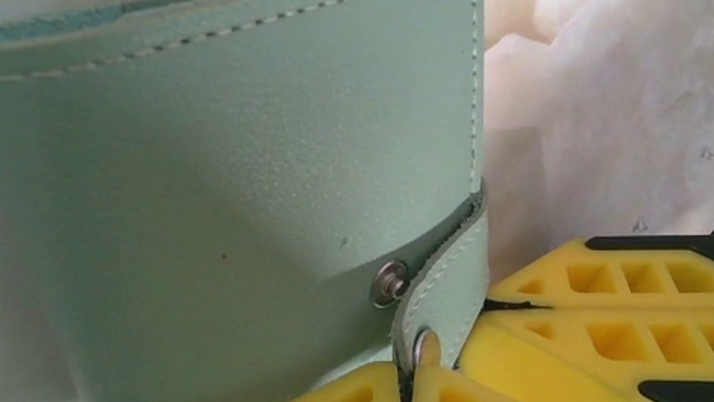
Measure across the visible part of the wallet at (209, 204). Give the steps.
True size ≈ 6.9 cm
Edge pixels: (35, 272), (480, 100)
Apparent size = √((480 - 35)² + (272 - 100)²) = 477 px
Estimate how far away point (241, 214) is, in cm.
7.4
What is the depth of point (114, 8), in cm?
7.5
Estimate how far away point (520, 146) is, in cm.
14.9
